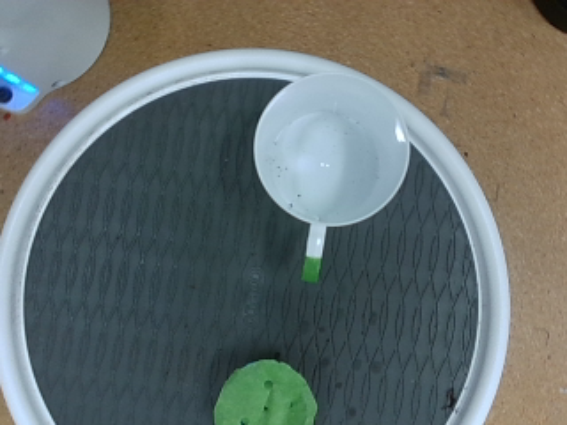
> Which one is closer up, point (415, 319) or point (495, 117)?
point (415, 319)
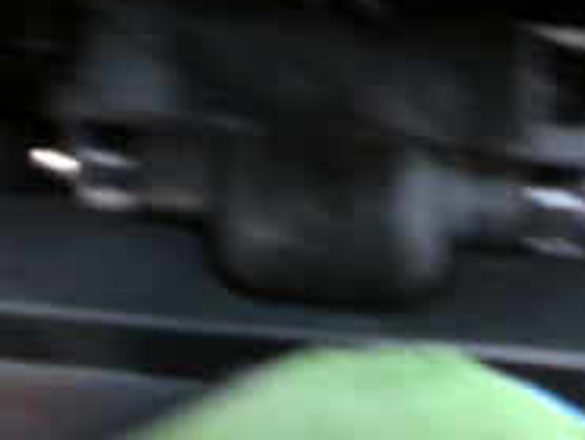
> Which one is closer up, point (241, 7) or point (257, 273)?
point (241, 7)
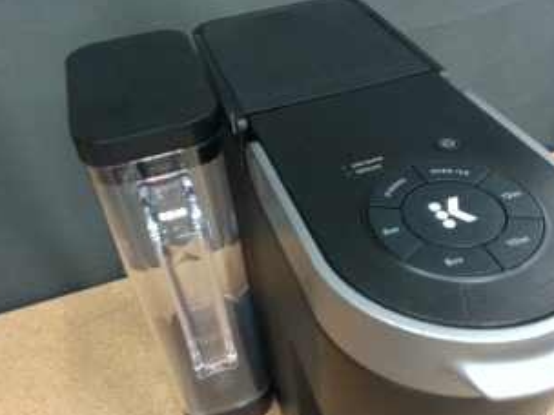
> Which one is closer up, point (166, 263) or point (13, 68)?
point (166, 263)
